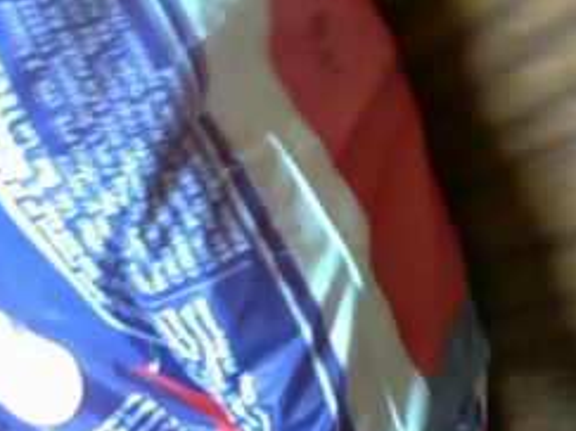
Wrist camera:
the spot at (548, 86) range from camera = 86mm
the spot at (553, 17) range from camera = 82mm
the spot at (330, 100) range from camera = 81mm
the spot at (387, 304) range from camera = 78mm
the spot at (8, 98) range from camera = 78mm
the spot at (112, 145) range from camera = 76mm
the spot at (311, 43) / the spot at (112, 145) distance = 23mm
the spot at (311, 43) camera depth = 82mm
